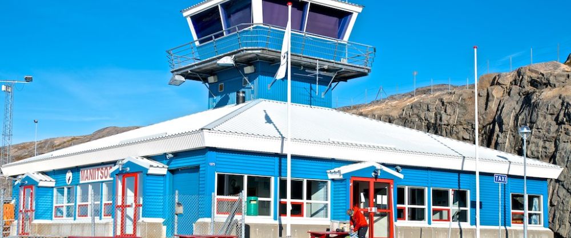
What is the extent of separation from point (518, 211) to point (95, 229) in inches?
753

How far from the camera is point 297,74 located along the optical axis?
34.5 meters

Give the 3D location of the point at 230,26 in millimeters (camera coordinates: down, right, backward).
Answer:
(-4534, -2692, -34625)

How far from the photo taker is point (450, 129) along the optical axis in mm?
54594

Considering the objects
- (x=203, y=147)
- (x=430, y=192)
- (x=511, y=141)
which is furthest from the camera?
(x=511, y=141)

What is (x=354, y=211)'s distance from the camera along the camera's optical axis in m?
22.5

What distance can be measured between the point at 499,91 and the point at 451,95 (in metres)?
5.52

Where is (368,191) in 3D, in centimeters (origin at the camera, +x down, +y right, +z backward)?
(295, 336, -2867)

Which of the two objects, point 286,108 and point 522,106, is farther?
point 522,106

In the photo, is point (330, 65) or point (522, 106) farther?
point (522, 106)

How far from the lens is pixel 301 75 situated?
34625 millimetres

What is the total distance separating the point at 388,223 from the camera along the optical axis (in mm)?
28391

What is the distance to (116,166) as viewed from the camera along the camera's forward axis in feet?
90.8

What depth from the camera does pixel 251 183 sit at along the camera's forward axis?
2569 cm

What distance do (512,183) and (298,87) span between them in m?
11.0

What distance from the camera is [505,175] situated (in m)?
28.6

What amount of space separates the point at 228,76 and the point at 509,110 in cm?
2236

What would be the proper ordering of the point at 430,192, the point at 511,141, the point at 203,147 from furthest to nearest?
the point at 511,141, the point at 430,192, the point at 203,147

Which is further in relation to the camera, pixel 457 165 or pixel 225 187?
pixel 457 165

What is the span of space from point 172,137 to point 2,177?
18.5 metres

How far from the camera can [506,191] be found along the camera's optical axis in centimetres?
3259

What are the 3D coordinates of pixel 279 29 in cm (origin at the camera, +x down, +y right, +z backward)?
(-417, -28, -3306)

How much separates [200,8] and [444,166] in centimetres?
1451
